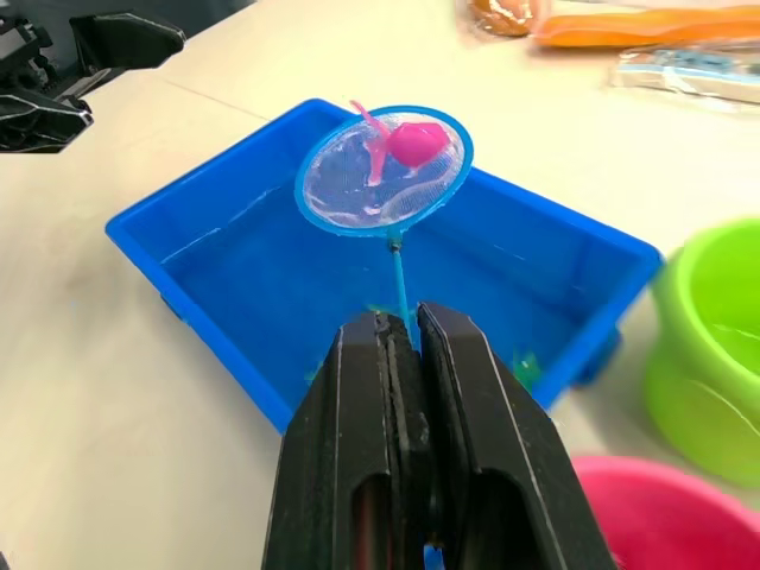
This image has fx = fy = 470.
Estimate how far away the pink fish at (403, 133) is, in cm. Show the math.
True size ≈ 3.0 cm
Opposite edges: (366, 142), (440, 126)
Size in the image = √((440 − 366)² + (142 − 126)²) = 76 px
Depth = focal length × true size / size in the image = 470 × 3.0 / 76 = 18.6 cm
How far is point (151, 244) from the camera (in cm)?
34.9
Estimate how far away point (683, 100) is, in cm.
40.3
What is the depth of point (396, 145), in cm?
18.1
